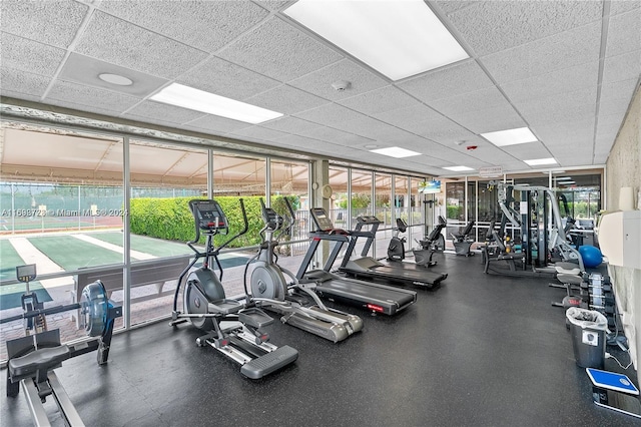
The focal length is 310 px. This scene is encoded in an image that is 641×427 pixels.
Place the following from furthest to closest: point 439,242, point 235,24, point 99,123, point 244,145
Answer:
1. point 439,242
2. point 244,145
3. point 99,123
4. point 235,24

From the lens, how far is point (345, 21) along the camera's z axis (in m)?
1.80

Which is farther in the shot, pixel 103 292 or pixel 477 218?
pixel 477 218

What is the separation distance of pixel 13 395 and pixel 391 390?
305cm

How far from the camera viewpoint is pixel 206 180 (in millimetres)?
4852

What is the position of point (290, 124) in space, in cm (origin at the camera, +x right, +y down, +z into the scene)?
(-38, -115, 399)

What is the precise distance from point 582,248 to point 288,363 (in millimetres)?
7331

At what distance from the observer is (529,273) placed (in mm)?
6168

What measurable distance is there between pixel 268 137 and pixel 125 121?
1.84 metres

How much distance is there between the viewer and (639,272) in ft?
8.20

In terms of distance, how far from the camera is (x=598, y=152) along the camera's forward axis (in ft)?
20.4

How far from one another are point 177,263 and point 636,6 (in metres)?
5.05

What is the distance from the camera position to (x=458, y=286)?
18.7 ft

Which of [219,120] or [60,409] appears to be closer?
[60,409]

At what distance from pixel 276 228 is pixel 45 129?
291 centimetres

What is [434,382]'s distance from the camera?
8.58 ft

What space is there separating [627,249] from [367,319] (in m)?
2.77

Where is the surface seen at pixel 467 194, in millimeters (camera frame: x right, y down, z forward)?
(5062, -639, 10656)

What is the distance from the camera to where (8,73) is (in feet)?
7.73

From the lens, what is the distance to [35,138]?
3.55 metres

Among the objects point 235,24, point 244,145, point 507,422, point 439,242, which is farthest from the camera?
point 439,242

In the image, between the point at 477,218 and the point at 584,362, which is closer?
the point at 584,362

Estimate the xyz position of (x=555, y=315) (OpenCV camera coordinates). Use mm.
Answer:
(3145, 1361, 4137)
